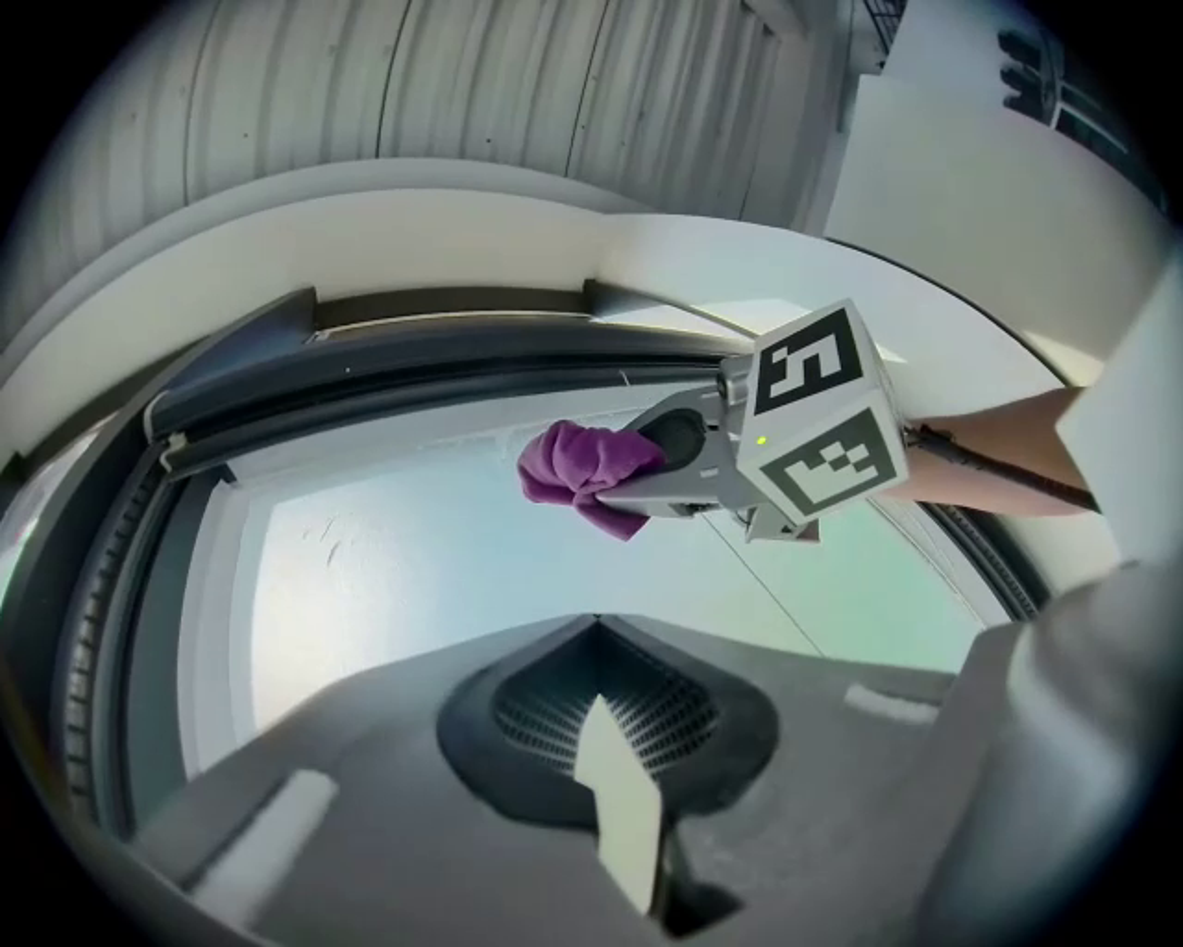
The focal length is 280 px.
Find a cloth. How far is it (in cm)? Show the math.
Pixel: (581, 472)
Opposite edges: (573, 510), (609, 430)
Size in pixels = sqrt((609 - 573)^2 + (510 - 430)^2) = 88 px
Real size ≈ 6.4 cm
Depth = focal length * real size / size in pixels = 280 * 6.4 / 88 = 20.4 cm
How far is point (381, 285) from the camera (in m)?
0.59
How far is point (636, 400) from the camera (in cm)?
37.5
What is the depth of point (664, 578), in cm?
20.2
